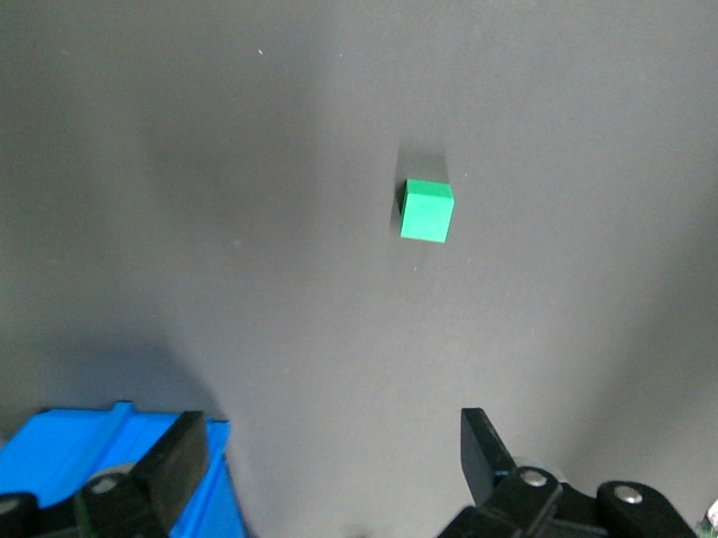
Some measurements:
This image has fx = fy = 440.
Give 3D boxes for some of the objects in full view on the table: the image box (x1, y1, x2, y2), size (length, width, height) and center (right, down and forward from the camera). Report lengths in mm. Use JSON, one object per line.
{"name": "green cube", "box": [401, 178, 454, 243], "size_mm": [37, 35, 35], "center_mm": [52, -48, 338]}

